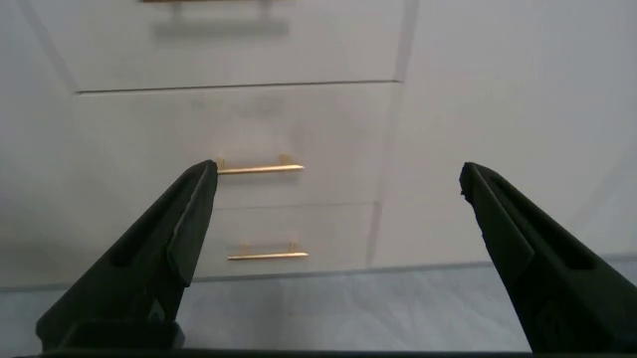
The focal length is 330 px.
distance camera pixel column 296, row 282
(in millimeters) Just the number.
771
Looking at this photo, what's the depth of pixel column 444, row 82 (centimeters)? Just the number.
41.9
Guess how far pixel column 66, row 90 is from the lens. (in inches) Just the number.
15.2
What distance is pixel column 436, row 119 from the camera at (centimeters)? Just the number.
46.4
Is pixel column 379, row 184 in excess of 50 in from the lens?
No
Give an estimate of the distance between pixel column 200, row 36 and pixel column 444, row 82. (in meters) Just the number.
0.302
